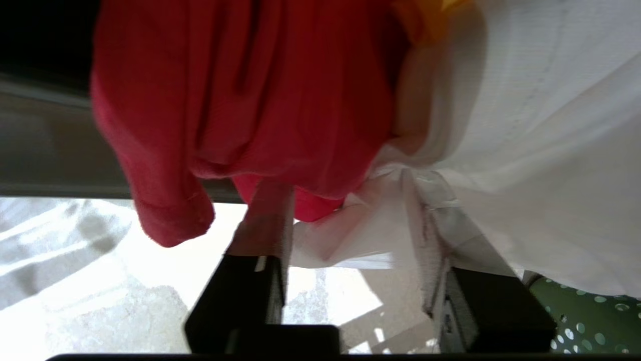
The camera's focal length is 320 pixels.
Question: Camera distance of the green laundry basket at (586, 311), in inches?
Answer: around 20.0 in

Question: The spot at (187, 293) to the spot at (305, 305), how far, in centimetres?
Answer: around 18.0 cm

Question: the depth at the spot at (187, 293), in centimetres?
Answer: around 46.8 cm

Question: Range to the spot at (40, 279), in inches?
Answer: around 16.6 in

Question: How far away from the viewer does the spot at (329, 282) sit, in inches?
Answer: around 20.5 in

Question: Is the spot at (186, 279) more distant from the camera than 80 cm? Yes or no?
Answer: no

